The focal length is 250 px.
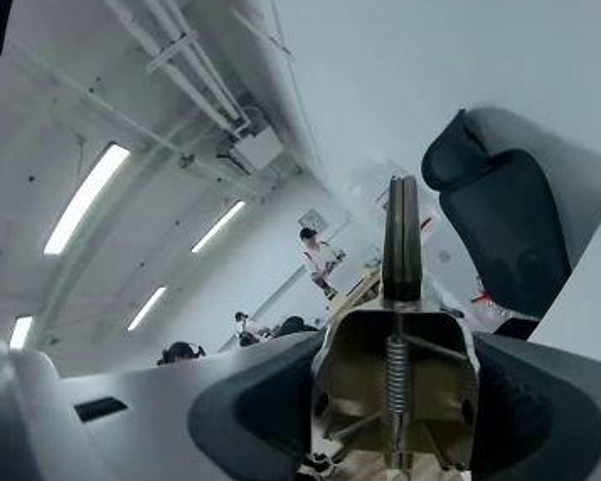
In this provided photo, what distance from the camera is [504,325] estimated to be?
0.79m

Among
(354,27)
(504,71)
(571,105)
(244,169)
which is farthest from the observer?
(244,169)

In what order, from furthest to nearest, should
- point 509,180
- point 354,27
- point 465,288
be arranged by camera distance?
point 465,288
point 354,27
point 509,180

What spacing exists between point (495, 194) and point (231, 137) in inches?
130.65

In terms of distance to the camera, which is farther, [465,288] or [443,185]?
[465,288]

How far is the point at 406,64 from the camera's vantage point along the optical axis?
1.944ft

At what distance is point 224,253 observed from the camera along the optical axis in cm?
597.2

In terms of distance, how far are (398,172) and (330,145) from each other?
41.30 inches

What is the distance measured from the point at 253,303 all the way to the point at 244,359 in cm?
613.7

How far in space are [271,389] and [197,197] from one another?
5.04 m

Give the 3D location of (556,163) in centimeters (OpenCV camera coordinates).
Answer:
(57.2, -17.3, 36.9)

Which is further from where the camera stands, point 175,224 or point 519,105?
point 175,224

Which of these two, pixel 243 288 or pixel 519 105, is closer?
pixel 519 105

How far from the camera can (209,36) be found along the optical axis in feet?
7.43

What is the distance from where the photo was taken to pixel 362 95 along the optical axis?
3.187 feet

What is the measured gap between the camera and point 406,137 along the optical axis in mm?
930

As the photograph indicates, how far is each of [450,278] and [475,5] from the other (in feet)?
3.94

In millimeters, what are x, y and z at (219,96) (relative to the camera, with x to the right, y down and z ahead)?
(-795, -1250, 2181)

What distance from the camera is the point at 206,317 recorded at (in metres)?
6.08

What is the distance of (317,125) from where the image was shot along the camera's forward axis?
2.01m

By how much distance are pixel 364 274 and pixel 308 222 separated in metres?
3.47

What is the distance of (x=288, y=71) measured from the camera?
156.1 cm

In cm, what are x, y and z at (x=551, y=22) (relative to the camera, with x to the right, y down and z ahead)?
(36.2, -35.3, 18.1)
